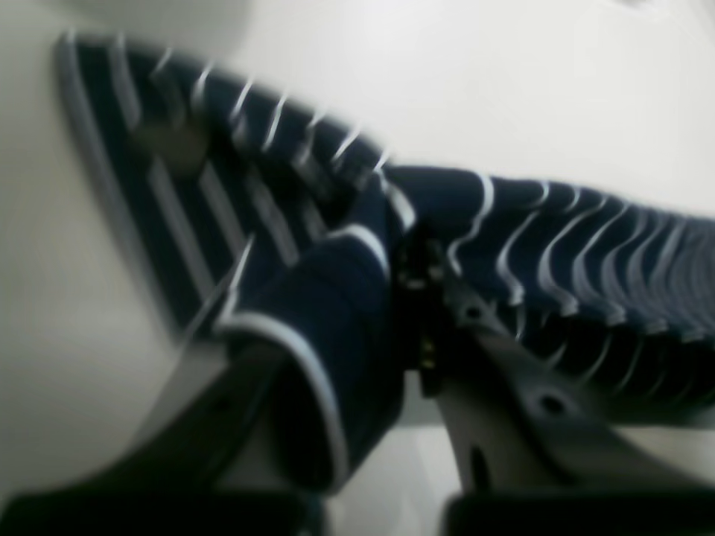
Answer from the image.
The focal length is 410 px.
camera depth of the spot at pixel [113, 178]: 219 millimeters.
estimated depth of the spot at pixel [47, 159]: 223 millimeters.
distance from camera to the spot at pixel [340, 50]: 304 millimeters.
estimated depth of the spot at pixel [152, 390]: 197 millimeters.
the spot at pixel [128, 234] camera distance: 212 millimeters.
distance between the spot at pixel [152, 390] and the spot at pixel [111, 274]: 61 millimeters.
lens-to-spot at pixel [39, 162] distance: 222 millimeters.
